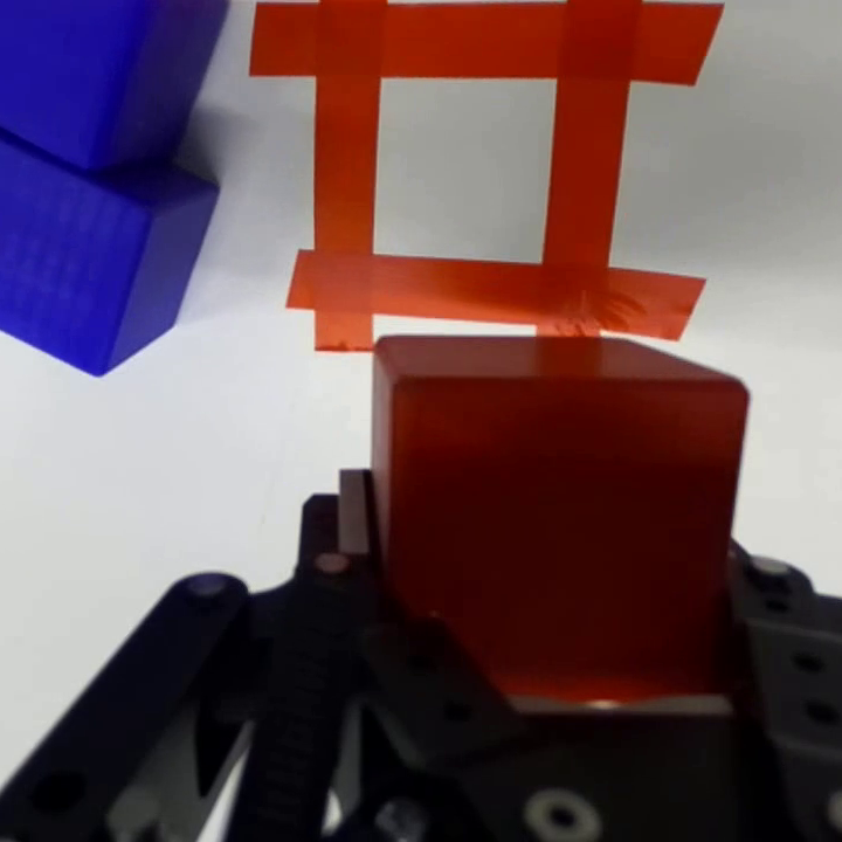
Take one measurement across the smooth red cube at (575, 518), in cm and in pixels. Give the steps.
Real span ≈ 5.2 cm
Endpoints: (379, 517), (731, 520)
Apparent span = √((731 − 379)² + (520 − 517)²) = 352 px
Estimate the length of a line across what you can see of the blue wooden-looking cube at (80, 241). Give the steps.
Real span ≈ 5.0 cm
Endpoints: (57, 357), (94, 174)
Apparent span = √((94 − 57)² + (357 − 174)²) = 187 px
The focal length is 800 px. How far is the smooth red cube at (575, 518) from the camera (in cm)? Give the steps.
Depth = focal length × real span ÷ apparent span = 800 × 5.2 ÷ 352 = 11.8 cm
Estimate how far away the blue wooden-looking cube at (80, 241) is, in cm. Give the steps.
Depth = focal length × real span ÷ apparent span = 800 × 5.0 ÷ 187 = 21.4 cm
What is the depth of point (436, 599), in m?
0.12
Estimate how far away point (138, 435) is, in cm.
27.8
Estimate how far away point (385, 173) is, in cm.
22.7
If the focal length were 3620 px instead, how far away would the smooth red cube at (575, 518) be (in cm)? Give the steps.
Depth = focal length × real span ÷ apparent span = 3620 × 5.2 ÷ 352 = 53.5 cm
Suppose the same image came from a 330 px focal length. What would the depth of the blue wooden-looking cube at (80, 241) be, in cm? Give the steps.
Depth = focal length × real span ÷ apparent span = 330 × 5.0 ÷ 187 = 8.8 cm
